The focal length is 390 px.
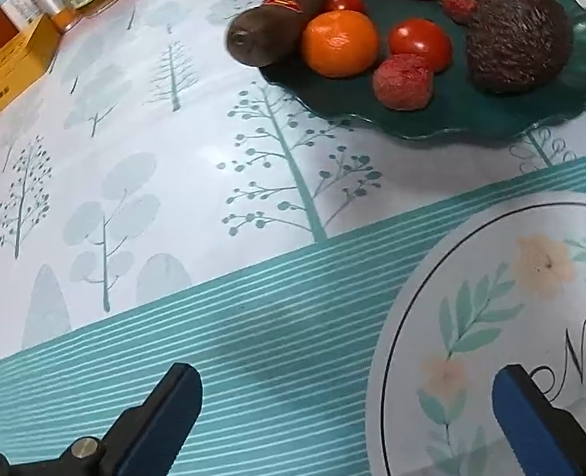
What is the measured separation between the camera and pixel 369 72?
21.1cm

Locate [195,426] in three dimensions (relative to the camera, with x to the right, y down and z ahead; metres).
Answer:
(-0.048, 0.086, 0.160)

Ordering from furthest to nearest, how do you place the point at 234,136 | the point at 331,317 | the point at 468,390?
the point at 234,136
the point at 331,317
the point at 468,390

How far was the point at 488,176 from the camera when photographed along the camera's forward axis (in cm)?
17.3

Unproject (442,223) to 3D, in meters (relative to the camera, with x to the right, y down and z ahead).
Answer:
(0.069, -0.007, 0.169)

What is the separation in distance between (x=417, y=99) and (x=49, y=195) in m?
0.268

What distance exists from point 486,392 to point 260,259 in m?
0.120

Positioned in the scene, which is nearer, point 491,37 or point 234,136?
point 491,37

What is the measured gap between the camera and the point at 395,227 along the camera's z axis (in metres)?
0.175

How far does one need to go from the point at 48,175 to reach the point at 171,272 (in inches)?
6.79

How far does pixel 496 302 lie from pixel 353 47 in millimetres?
151

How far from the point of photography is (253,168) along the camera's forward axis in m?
0.209

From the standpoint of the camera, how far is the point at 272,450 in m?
0.148

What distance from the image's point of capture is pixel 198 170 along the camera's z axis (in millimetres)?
220

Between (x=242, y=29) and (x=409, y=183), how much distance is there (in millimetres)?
108

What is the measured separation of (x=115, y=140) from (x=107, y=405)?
18.1cm

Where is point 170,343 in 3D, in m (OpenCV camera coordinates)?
(-0.062, 0.051, 0.180)

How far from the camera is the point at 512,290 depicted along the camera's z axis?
148 mm

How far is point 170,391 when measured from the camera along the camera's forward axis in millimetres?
94

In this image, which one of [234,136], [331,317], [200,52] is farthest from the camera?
[200,52]

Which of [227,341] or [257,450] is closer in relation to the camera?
[257,450]

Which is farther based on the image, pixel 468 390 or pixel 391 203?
pixel 391 203

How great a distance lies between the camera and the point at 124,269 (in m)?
0.206
